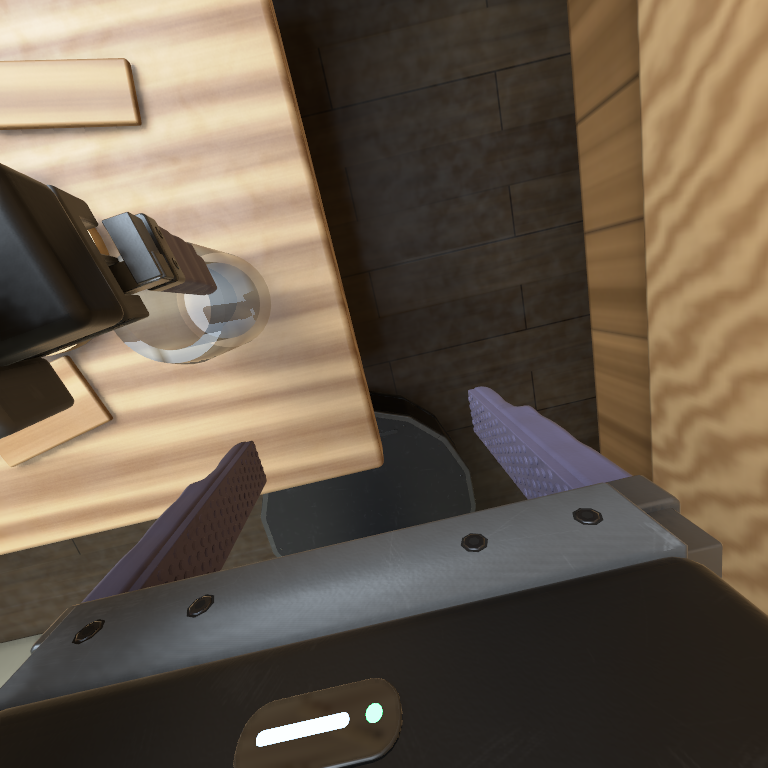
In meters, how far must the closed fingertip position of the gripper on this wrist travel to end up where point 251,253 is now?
0.270

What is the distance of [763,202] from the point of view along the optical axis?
25.9cm

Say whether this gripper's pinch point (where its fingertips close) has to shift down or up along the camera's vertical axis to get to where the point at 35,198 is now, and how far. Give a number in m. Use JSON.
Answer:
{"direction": "up", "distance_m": 0.080}

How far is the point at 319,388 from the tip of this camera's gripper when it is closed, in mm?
227

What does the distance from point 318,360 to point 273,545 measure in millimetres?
797

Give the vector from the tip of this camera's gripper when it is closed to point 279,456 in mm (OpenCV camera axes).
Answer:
(-113, 58, 235)

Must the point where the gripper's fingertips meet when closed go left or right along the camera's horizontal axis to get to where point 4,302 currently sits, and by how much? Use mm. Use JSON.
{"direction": "left", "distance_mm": 94}

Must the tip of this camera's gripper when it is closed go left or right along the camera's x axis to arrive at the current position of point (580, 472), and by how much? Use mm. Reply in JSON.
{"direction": "right", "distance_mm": 61}

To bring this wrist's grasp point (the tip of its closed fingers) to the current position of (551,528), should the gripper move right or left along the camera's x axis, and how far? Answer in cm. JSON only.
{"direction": "right", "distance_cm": 3.9}

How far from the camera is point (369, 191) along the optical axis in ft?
3.299

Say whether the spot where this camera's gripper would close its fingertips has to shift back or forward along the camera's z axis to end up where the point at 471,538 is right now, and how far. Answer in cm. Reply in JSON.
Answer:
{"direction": "back", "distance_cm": 11.9}

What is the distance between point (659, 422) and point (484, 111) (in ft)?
3.169

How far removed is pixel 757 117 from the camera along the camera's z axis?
0.251 m

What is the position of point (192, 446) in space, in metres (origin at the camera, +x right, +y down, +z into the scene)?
(-0.220, 0.072, 0.410)

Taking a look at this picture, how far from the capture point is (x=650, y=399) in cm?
41.7

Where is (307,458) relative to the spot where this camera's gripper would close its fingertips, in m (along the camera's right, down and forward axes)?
(-0.081, 0.061, 0.238)

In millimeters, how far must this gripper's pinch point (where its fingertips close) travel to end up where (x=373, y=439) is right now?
240

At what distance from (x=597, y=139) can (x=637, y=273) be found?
177mm

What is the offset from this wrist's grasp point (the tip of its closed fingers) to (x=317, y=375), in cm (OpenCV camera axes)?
(-6.5, -3.6, 21.3)

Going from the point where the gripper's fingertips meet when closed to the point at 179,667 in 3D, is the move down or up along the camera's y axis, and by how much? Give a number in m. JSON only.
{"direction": "down", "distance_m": 0.016}
